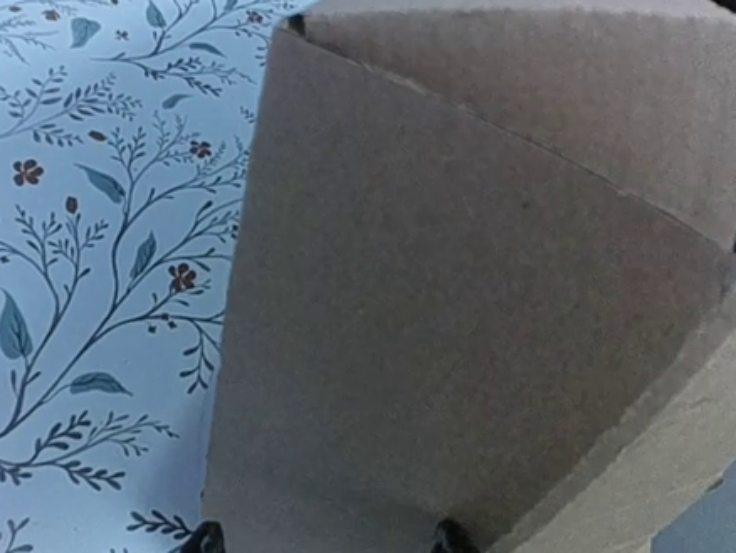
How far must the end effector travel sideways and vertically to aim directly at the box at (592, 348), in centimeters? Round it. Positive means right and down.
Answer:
(3, -5)
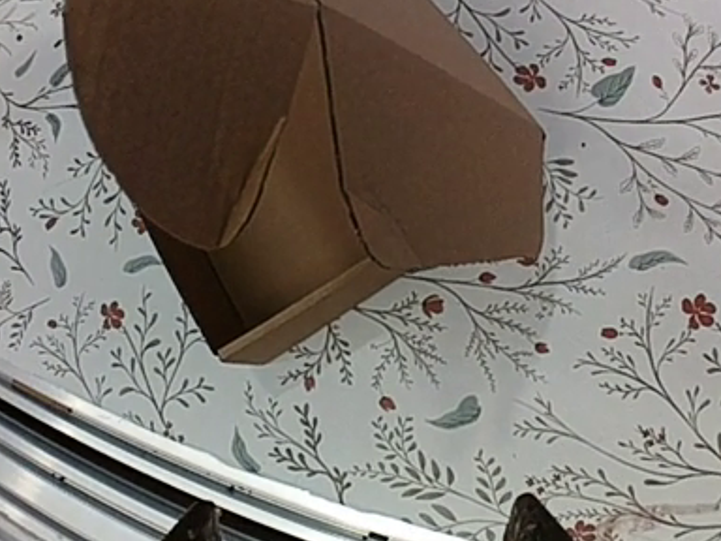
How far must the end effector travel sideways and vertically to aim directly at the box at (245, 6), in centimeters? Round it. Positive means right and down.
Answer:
(-2, -7)
